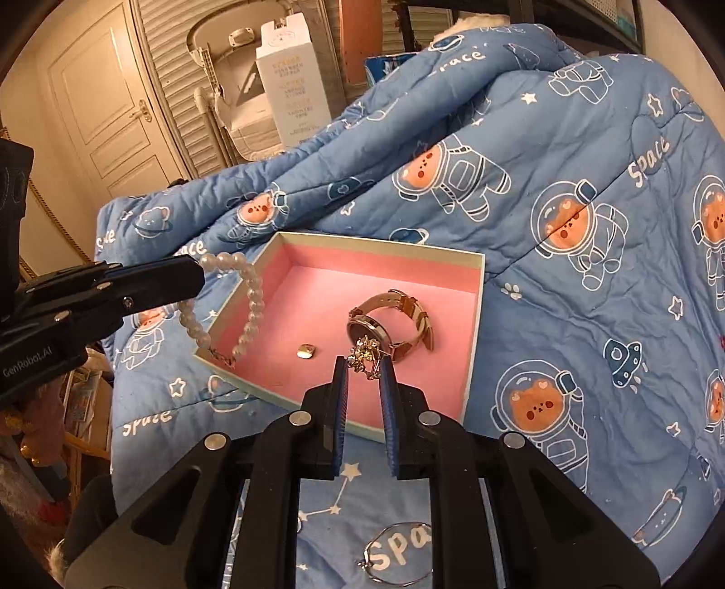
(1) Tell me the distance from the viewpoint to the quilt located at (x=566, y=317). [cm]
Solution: Roughly 20.4 centimeters from the viewpoint.
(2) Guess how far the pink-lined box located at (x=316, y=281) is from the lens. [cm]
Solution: The depth is 28.3 centimeters.
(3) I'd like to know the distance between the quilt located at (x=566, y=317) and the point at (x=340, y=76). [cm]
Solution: My estimate is 61.4 centimeters.
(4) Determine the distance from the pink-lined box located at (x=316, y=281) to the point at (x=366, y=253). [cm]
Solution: It comes to 6.4 centimeters.
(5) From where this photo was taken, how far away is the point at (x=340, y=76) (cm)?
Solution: Its depth is about 47.7 centimeters.
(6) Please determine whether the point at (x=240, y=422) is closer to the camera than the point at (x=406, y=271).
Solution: yes
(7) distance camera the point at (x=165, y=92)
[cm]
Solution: The point at (x=165, y=92) sits about 83.6 centimeters away.
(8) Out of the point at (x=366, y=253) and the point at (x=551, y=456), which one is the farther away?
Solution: The point at (x=366, y=253) is further.
